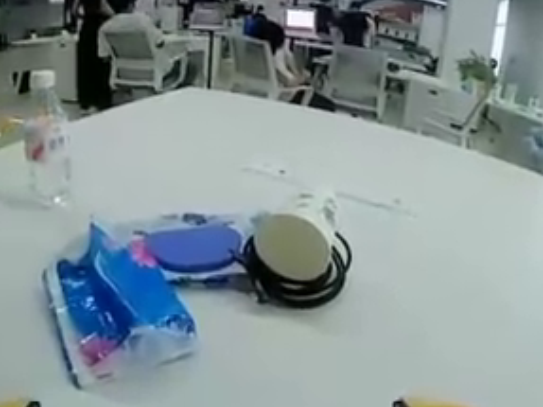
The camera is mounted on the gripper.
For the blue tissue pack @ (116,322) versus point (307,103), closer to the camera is the blue tissue pack @ (116,322).
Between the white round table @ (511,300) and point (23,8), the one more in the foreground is the white round table @ (511,300).
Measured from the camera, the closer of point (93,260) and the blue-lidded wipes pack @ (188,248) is point (93,260).
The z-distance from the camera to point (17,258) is 14.2 inches.
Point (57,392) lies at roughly 9.1 inches from the camera.
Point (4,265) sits 13.5 inches from the camera.
